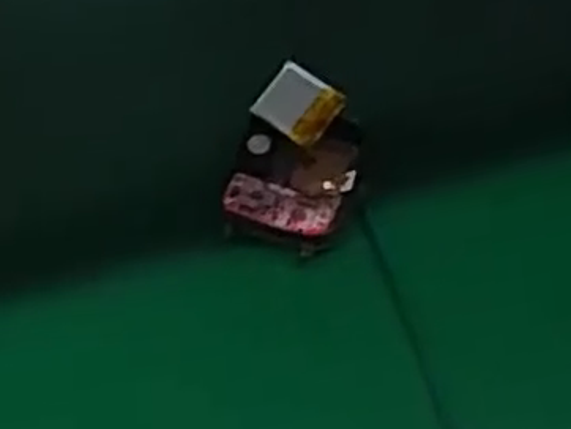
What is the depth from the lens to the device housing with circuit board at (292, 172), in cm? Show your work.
Edges: (292, 60), (232, 236)
Real span parallel to the image plane ≈ 5.3 cm
Apparent span = √((292 − 232)² + (236 − 60)²) = 186 px
Focal length ≈ 1010 px
Distance from the camera = focal length × real span / apparent span = 1010 × 5.3 / 186 = 28.8 cm
